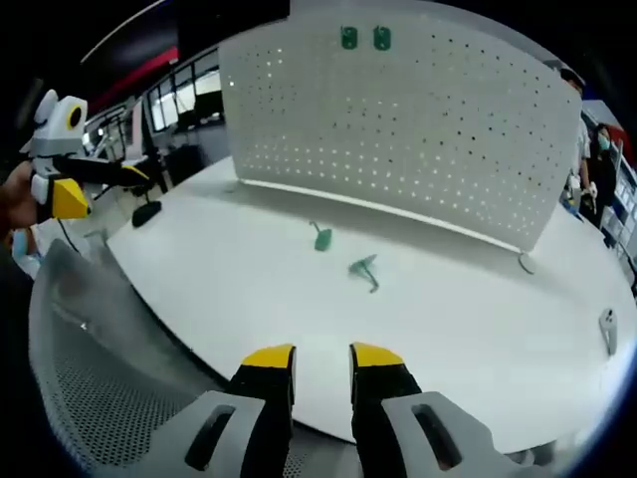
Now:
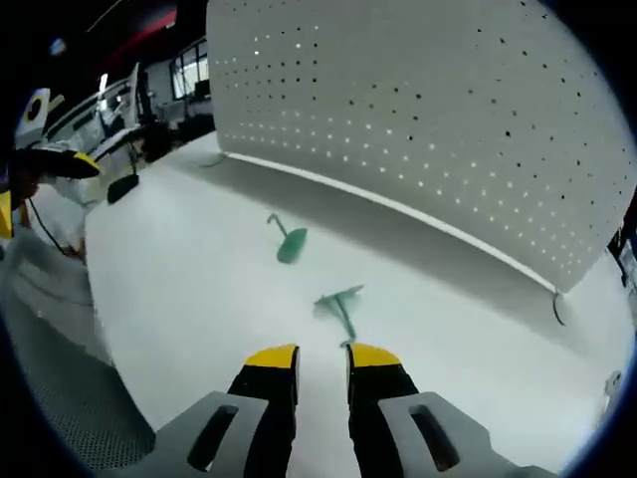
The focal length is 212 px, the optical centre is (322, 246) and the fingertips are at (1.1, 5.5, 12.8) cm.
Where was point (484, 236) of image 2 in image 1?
[460, 223]
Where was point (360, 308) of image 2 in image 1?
[380, 274]
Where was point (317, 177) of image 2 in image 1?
[324, 195]
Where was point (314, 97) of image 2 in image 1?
[314, 130]
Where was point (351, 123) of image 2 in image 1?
[345, 149]
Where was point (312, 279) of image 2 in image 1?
[342, 258]
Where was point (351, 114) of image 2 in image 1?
[344, 141]
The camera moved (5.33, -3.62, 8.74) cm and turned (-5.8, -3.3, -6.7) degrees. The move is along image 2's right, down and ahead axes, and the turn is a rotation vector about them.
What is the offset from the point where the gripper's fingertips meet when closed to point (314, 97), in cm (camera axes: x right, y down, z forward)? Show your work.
In image 1: (314, 130)
Lens distortion: too large to triangulate
Depth ≈ 22.2 cm
Right of the camera ≈ -1.1 cm
Down from the camera ≈ -19.2 cm
Offset = (right, down, depth) − fingertips = (-1.1, -19.2, 22.2) − (1.1, 5.5, 12.8) = (-2.2, -24.7, 9.4) cm
Between the fingers? no
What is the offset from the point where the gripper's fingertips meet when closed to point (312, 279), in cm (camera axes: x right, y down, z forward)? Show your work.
In image 1: (342, 258)
Lens distortion: small
Without the rotation = (342, 258) rotated by (5.8, 3.3, 6.7) degrees = (354, 240)
Disparity in x = 354 − 312 = 42 px
Pixels from centre = 354 − 322 = 32 px
Depth = (focal length × move right − pixels from centre × move ahead) / disparity = (212 × 5.33 − 32 × 8.74) / 42 = (1129.96 − 279.68) / 42 = 850.28 / 42 = 20.2 cm
Right of the camera = (x − centre x) × depth / focal length = (312 − 322) × 20.2 / 212 = -1.0 cm
Down from the camera = (y − centre y) × depth / focal length = (279 − 246) × 20.2 / 212 = 3.1 cm
Offset = (right, down, depth) − fingertips = (-1.0, 3.1, 20.2) − (1.1, 5.5, 12.8) = (-2.1, -2.4, 7.4) cm
Between the fingers? no
